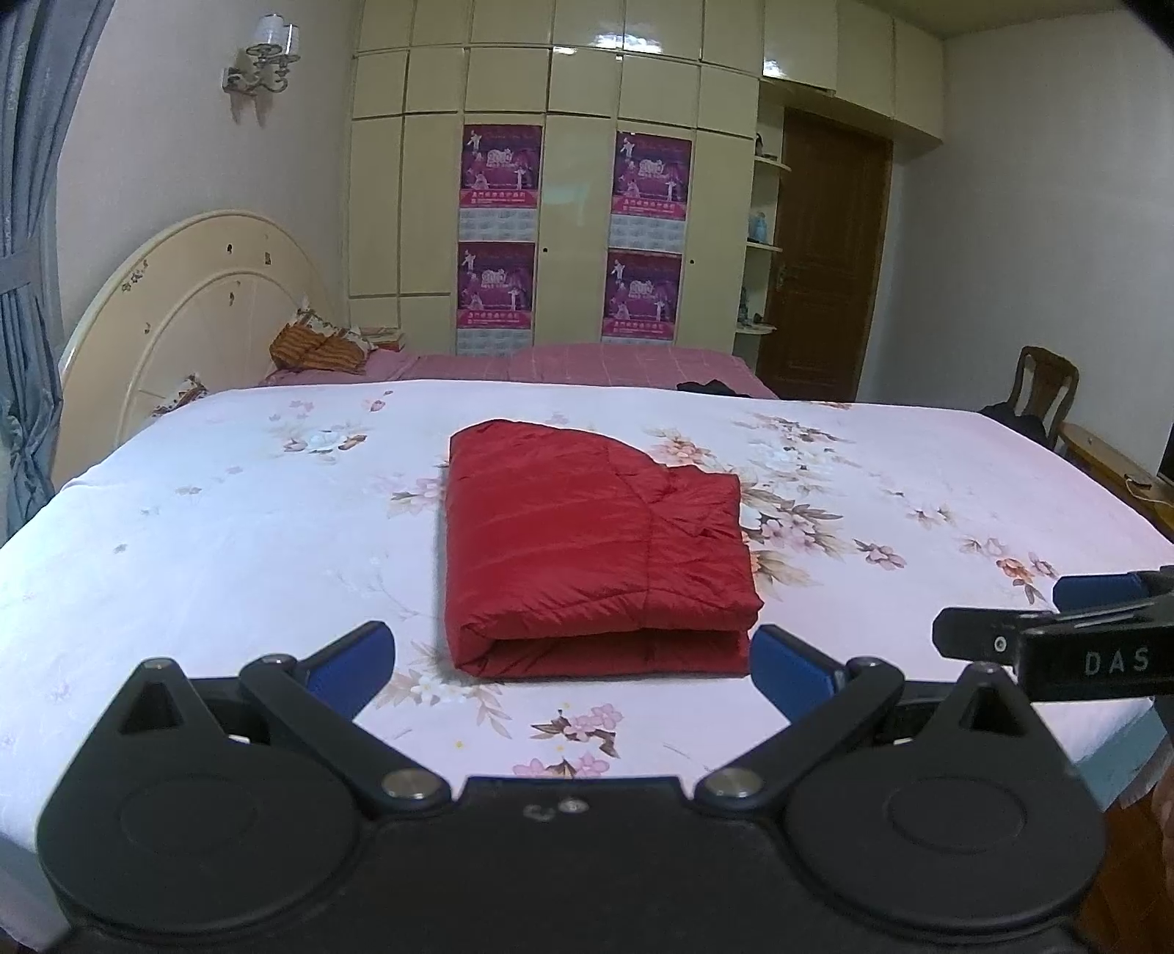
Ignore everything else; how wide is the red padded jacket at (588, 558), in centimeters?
22.4 centimeters wide.

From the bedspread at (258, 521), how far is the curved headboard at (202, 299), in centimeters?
Approximately 120.7 centimeters.

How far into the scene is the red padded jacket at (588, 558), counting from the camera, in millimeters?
That's 363 millimeters.

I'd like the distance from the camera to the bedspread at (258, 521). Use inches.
I'd say 19.2 inches.

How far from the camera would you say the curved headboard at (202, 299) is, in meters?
Estimated at 1.227 meters.

